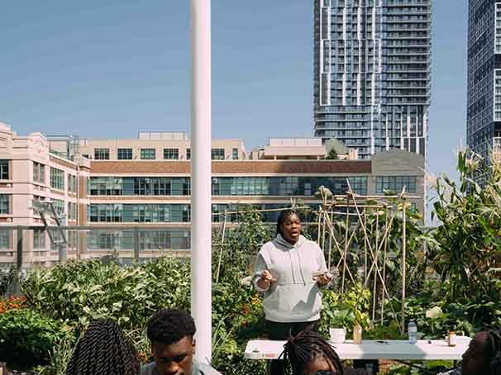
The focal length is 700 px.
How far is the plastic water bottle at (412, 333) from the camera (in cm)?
546.1
